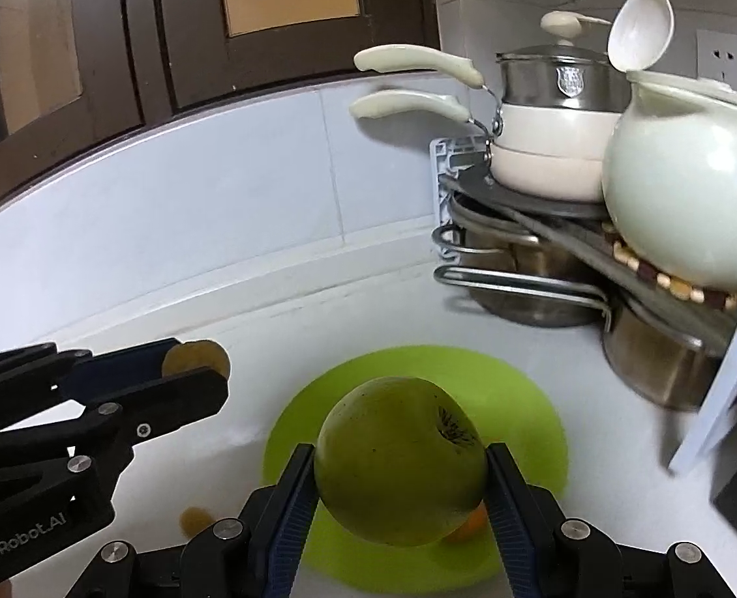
**depth of pixel [617, 225] relative to pixel [419, 537], how much more**
15.5 cm

**What's the camera depth reading for pixel [100, 391]?**
13.1 cm

**Give me the range from the camera to pixel [584, 113].**
28.5 cm

**Work out how far pixel [192, 184] is from the camera's viewpoint.**
42.2 cm

**what depth is pixel [90, 247] at**
40.9 cm

